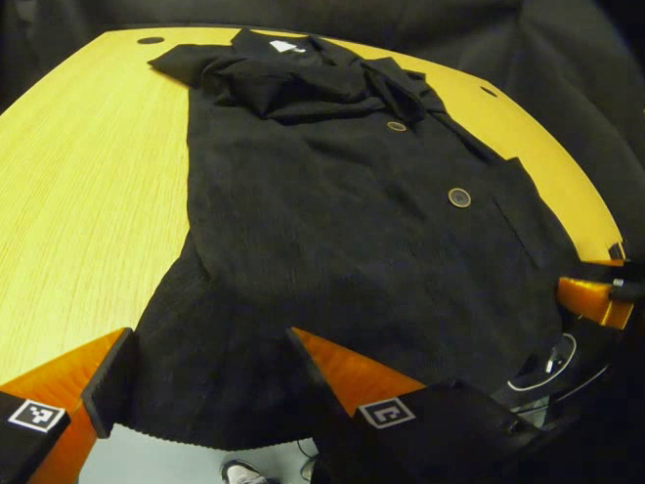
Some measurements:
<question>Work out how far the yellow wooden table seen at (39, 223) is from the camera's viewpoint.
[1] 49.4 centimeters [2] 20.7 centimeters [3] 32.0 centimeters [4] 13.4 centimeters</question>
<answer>4</answer>
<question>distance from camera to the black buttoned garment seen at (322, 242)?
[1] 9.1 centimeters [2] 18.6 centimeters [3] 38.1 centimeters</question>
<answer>2</answer>
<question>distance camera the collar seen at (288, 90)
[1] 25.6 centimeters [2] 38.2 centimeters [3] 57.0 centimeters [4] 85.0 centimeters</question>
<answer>1</answer>
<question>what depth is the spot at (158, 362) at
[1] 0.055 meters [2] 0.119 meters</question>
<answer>2</answer>
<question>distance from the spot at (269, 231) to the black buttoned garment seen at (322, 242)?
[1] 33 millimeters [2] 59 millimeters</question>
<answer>1</answer>
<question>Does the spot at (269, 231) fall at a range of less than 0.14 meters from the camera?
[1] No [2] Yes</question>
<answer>1</answer>
